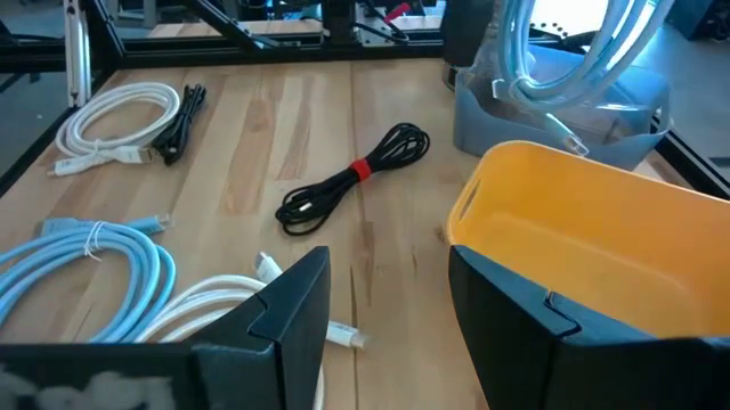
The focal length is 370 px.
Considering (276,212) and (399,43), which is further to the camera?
(399,43)

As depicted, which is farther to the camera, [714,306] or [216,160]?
[216,160]

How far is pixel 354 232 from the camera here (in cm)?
34.6

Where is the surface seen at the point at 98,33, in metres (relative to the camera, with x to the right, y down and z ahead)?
(-0.397, -0.255, 0.550)

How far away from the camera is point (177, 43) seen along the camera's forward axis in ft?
1.998

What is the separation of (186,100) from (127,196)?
16.3 cm

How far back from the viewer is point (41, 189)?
38.9 centimetres

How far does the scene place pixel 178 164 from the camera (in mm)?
417

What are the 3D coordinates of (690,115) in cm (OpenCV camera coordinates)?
(178.8, -47.9, 200.2)

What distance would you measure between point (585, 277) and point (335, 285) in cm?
20.6

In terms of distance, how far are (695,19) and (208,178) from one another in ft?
11.871

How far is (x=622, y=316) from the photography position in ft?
0.918

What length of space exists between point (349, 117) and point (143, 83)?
299 millimetres

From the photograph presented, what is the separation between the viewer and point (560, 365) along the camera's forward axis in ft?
0.201

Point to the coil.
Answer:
(545, 48)

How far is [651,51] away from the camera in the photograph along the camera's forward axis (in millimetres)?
2557

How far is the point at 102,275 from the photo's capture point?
1.034ft

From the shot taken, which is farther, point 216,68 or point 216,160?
point 216,68
